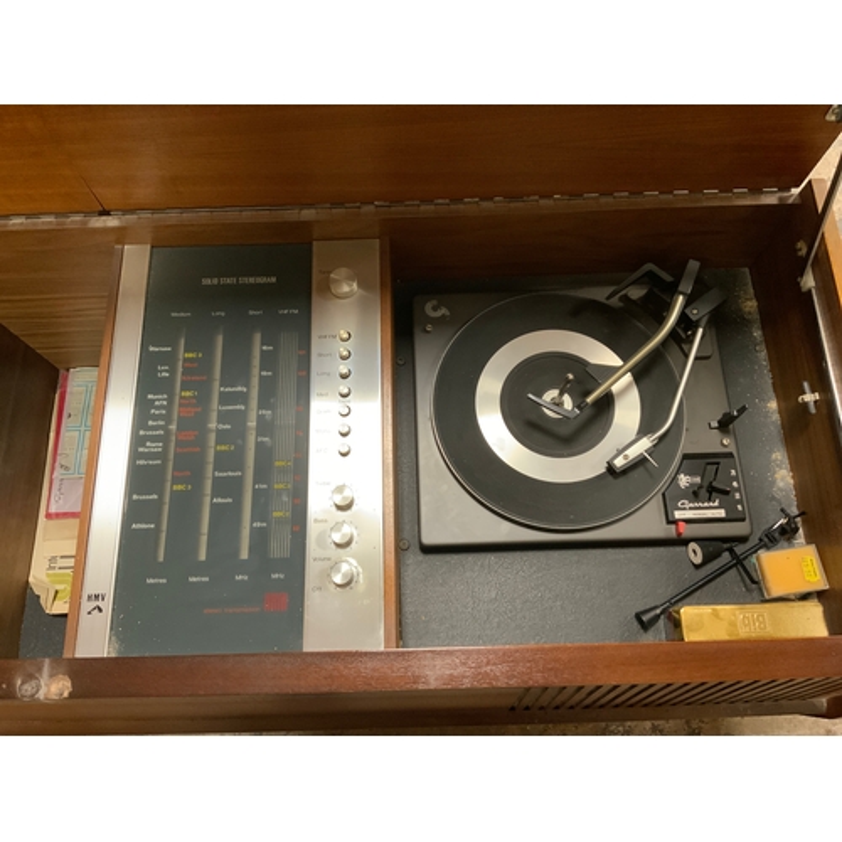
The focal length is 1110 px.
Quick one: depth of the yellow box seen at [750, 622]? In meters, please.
1.086 meters
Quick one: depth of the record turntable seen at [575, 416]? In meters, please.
1.202 meters
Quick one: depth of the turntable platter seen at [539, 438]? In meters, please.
1.200 meters
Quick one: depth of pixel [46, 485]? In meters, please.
1.301 meters
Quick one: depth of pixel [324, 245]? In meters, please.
1.209 meters
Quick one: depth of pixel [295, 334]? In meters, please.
1.168 meters
